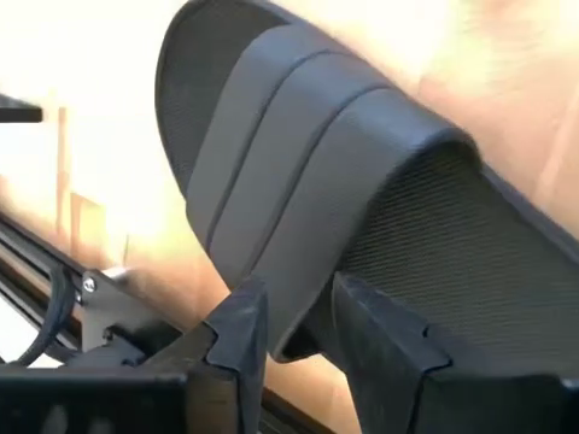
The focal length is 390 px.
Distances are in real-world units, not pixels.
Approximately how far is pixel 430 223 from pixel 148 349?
177 millimetres

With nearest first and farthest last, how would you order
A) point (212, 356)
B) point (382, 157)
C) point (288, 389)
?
1. point (212, 356)
2. point (382, 157)
3. point (288, 389)

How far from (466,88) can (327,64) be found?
0.05 m

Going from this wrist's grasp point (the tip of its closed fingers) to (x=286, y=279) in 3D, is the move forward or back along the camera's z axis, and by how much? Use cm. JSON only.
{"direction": "forward", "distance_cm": 3.6}

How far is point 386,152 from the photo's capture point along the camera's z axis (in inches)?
4.67

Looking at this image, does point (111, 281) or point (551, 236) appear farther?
point (111, 281)

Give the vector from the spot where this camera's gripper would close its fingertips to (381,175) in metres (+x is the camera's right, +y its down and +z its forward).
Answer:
(0.027, -0.033, 0.010)

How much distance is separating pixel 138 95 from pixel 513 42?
0.18m

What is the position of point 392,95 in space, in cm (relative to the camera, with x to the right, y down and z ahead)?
(3.2, -3.9, 12.8)

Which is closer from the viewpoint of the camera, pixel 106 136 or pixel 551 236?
pixel 551 236

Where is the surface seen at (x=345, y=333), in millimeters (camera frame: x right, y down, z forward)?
(12, 25, 85)

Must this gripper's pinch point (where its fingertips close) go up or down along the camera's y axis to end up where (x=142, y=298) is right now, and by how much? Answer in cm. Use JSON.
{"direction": "down", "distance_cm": 3.4}

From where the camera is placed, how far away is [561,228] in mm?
128

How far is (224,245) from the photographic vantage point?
0.532 ft

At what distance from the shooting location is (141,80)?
0.22 metres

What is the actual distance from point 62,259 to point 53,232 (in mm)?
27

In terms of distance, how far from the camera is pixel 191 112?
187 millimetres

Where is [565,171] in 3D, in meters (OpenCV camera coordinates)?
(0.086, -0.014, 0.130)

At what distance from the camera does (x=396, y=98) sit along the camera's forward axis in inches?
5.00

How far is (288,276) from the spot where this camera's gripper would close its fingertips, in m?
0.04

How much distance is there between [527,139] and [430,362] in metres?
0.10

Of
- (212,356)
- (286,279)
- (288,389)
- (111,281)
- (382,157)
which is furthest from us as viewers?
(111,281)

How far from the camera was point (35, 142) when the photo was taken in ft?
0.95

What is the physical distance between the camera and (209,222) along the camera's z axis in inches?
6.58

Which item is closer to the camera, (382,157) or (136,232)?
(382,157)

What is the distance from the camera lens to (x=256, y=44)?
0.475 feet
